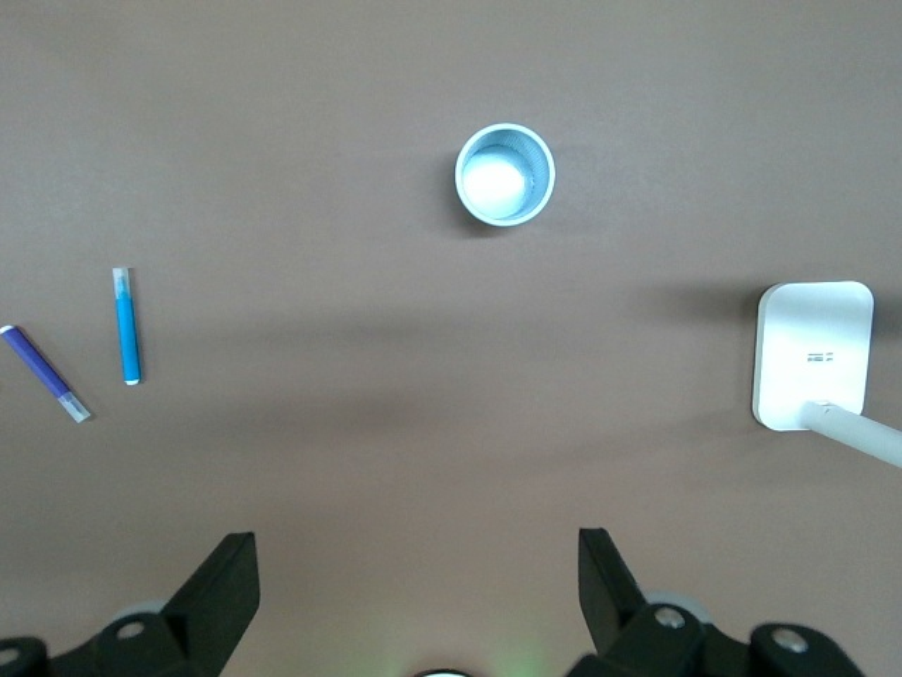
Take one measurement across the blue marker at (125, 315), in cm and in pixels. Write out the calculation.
Real size ≈ 13.0 cm
Endpoints: (120, 269), (133, 384)
Size in pixels = √((133 − 120)² + (384 − 269)²) = 116 px
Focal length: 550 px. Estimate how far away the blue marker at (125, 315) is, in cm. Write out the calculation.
Depth = focal length × real size / size in pixels = 550 × 13.0 / 116 = 61.6 cm
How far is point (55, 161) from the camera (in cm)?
58.0
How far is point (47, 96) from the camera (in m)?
0.568
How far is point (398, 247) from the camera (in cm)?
59.7
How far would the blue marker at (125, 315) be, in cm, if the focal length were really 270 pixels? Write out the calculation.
Depth = focal length × real size / size in pixels = 270 × 13.0 / 116 = 30.3 cm
